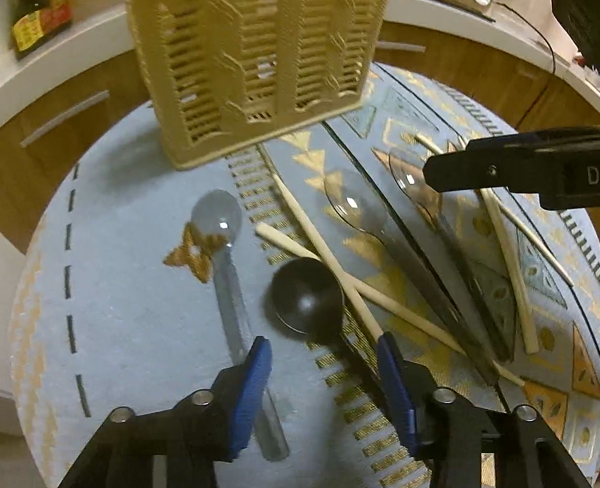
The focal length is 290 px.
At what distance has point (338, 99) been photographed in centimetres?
22.8

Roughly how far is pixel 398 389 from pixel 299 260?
8.5cm

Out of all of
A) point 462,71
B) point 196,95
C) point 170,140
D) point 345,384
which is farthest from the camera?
point 462,71

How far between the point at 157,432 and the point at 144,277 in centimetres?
11.5

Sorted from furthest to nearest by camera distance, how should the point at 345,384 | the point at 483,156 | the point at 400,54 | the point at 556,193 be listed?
the point at 400,54
the point at 345,384
the point at 483,156
the point at 556,193

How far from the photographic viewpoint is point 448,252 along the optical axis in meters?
0.172

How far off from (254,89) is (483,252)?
0.197m

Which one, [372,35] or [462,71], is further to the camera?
[462,71]

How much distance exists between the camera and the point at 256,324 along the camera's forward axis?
14.5 centimetres

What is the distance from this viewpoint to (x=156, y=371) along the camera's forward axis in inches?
5.08

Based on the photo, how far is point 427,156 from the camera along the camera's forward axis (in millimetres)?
220

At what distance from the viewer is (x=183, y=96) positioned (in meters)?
0.154

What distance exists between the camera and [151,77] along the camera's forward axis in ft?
0.434

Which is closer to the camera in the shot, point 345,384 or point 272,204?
point 345,384

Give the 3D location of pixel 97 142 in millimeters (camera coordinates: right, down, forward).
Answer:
(-211, -110, 229)

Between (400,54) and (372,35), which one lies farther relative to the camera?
(400,54)

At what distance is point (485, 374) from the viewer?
0.127 meters

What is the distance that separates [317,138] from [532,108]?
83.4 centimetres

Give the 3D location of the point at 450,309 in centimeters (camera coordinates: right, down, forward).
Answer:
(8.9, 3.8, 15.0)

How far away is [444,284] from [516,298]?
61 millimetres

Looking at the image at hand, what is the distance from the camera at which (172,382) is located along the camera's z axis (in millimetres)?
127

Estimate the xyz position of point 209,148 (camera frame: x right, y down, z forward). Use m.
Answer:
(-0.068, -0.072, 0.200)

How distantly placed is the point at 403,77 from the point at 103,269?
0.367 metres
